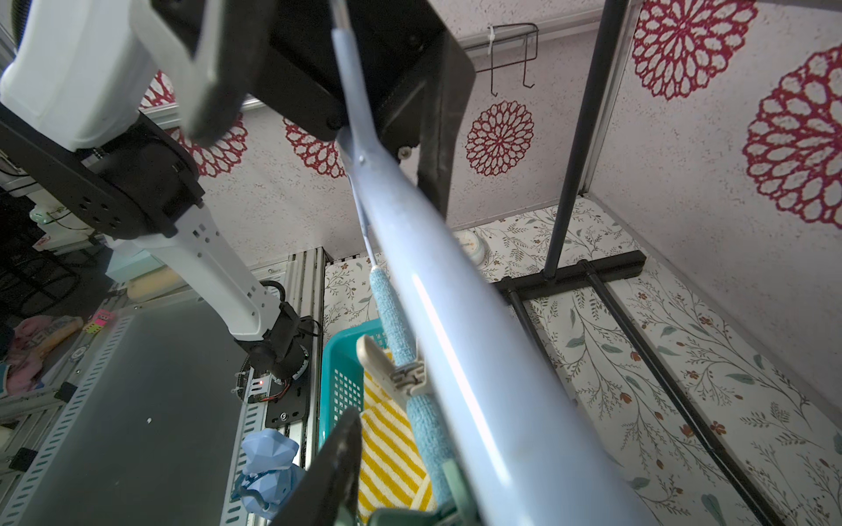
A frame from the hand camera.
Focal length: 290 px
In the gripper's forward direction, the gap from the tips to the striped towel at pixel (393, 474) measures 6.1 inches.
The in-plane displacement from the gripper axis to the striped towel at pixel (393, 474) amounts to 1.3 inches left and 12.0 inches down.
